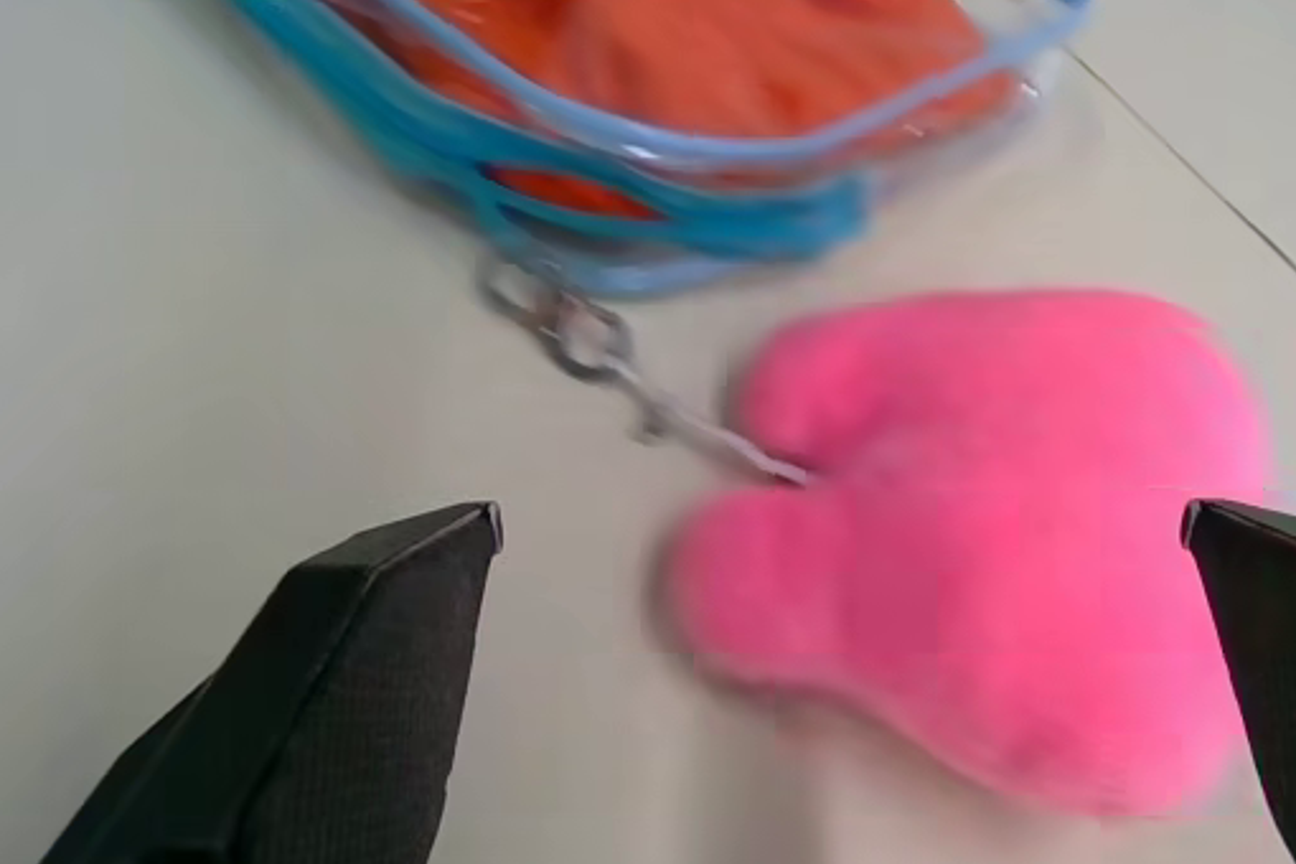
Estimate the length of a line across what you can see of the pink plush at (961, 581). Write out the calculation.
True span ≈ 8.0 cm
Opposite edges: (942, 759), (993, 294)
Span in the image = sqrt((993 - 942)^2 + (759 - 294)^2) = 468 px
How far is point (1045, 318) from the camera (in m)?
0.17
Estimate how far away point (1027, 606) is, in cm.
14.2
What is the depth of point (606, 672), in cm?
15.7
